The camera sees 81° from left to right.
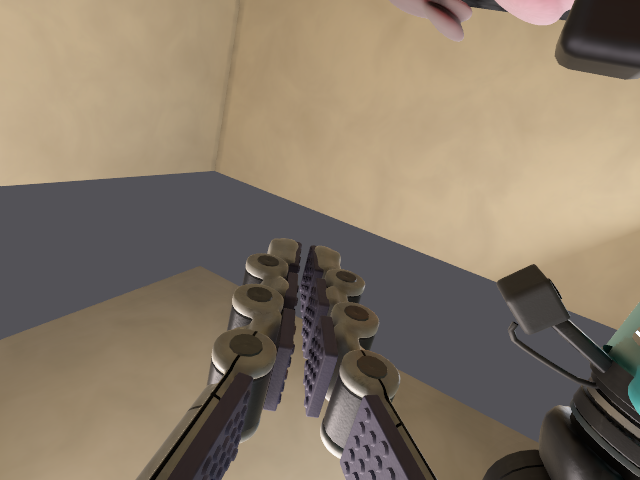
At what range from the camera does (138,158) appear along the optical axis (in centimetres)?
245.1

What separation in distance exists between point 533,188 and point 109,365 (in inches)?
103.95

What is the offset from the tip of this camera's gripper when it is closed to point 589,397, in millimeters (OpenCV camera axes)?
(143, 61, 41)

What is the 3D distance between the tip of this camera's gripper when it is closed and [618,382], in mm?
155

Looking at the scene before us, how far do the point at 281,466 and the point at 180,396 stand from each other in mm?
687

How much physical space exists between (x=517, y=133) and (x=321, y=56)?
52.28 inches

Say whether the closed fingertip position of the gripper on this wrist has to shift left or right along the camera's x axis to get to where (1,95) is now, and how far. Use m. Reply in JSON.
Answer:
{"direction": "left", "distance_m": 1.433}

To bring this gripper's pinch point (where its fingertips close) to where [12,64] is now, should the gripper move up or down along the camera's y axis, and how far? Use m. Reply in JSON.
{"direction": "up", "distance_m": 0.809}

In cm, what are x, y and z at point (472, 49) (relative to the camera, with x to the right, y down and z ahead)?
(85.6, -107.0, 211.4)

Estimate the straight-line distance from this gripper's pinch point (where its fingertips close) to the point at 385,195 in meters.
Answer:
2.431

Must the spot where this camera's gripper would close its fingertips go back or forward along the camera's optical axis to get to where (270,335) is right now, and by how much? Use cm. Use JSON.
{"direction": "back", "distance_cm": 4.6}

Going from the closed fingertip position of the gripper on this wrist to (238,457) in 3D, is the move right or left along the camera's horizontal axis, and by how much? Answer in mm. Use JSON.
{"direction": "left", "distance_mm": 397}

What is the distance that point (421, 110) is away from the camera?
2.303 m

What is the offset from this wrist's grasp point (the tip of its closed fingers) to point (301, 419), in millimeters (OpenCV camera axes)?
(-99, 1022, 2032)

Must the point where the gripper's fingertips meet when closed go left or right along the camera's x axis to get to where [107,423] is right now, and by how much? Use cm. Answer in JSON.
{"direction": "left", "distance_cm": 104.4}

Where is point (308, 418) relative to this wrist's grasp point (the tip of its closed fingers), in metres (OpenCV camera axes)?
(-0.059, 1.025, 2.051)

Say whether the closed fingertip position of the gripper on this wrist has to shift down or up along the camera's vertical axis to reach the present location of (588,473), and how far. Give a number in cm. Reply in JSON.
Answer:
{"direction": "down", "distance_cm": 8.9}

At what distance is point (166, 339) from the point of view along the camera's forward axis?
2.519 m

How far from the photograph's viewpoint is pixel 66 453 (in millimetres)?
1684

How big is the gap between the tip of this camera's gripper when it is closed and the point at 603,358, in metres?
0.152
